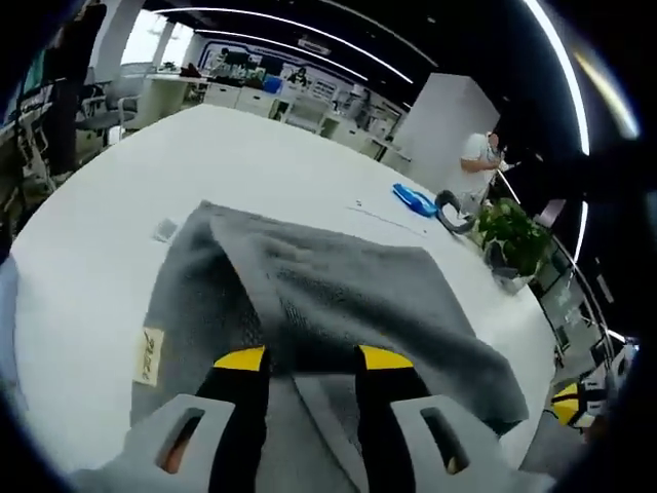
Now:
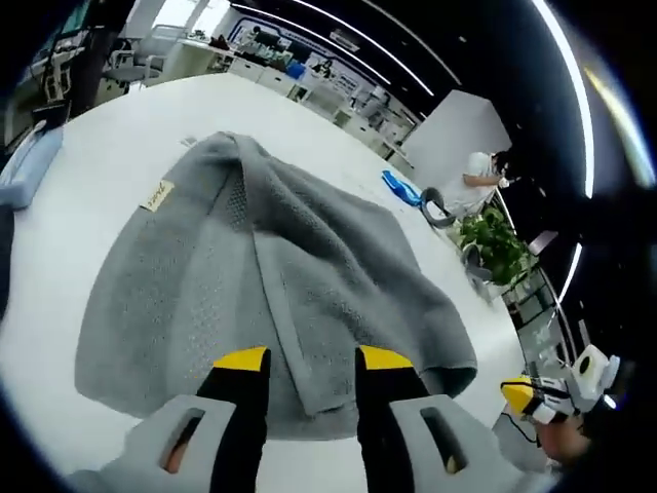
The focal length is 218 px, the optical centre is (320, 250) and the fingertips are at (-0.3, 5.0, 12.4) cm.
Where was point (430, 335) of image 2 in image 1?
[483, 396]
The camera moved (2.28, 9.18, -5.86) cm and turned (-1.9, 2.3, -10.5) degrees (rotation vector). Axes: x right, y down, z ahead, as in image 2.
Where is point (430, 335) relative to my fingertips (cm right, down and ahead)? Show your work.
Match in image 1: (483, 396)
Lens distortion: too large to triangulate
Depth ≈ 21.6 cm
Right of the camera ≈ 12.9 cm
Down from the camera ≈ 9.9 cm
Offset = (right, down, depth) - fingertips = (12.9, 9.9, 21.6) - (-0.3, 5.0, 12.4) = (13.2, 4.9, 9.2) cm
Between the fingers? no
